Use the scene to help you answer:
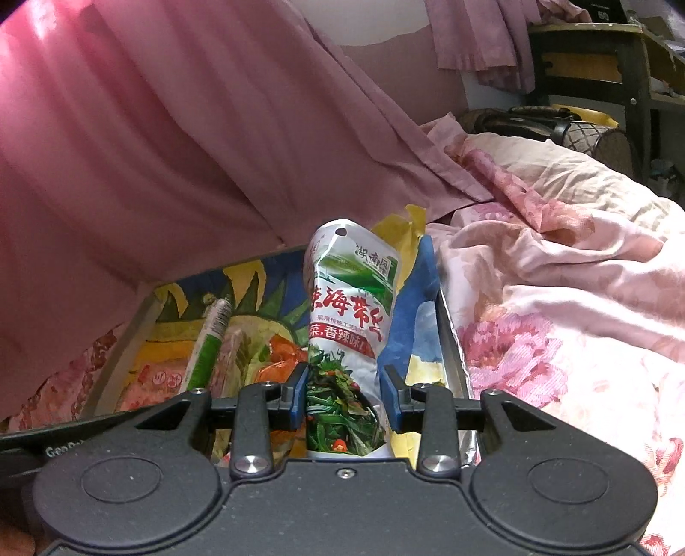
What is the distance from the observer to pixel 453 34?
487mm

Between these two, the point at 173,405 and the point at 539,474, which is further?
the point at 173,405

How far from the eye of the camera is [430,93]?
0.579 meters

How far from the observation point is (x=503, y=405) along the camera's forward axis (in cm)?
8.1

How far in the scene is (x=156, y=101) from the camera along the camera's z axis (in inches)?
15.08

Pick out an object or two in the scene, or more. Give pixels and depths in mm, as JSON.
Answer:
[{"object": "white seaweed snack pouch", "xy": [349, 308], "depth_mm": 146}, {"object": "green packet", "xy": [209, 342], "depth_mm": 201}]

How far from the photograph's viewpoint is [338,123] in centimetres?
46.1

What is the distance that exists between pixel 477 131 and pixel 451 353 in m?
0.501

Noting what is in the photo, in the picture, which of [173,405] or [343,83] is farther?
[343,83]

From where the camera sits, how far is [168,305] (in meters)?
0.381

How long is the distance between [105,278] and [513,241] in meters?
0.627

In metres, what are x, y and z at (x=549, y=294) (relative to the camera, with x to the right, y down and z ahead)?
(0.174, -0.001, 0.234)

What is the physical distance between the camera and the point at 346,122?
0.456 meters

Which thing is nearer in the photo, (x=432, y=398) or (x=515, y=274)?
(x=432, y=398)

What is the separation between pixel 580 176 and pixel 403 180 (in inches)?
10.40

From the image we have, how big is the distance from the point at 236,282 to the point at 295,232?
7.37 inches

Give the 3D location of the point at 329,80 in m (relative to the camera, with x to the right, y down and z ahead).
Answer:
(-0.025, -0.315, 0.392)

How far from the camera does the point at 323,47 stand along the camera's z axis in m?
0.365
